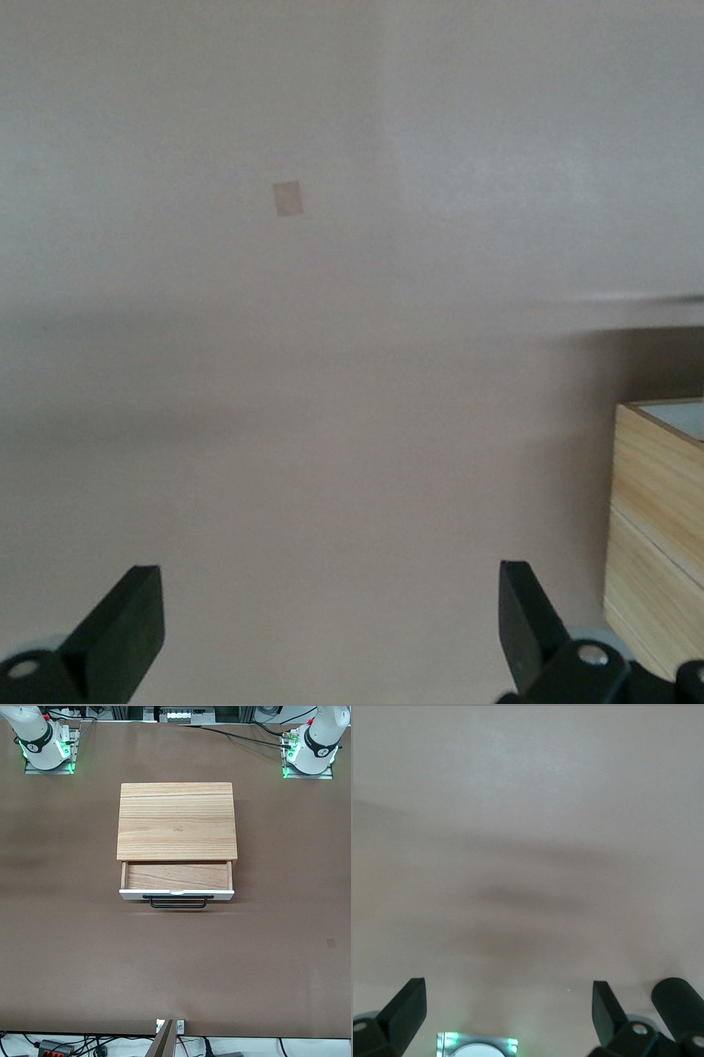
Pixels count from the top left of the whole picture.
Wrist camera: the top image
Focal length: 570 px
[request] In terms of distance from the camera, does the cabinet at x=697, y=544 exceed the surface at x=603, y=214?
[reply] no
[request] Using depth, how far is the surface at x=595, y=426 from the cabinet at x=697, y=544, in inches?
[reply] ~6.2 inches
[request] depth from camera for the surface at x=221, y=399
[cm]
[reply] ~55.6 centimetres
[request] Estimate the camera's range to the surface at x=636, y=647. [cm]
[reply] ~55.8 centimetres
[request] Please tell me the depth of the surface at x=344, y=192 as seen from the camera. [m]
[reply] ~0.521 metres
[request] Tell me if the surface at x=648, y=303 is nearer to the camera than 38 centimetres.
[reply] no
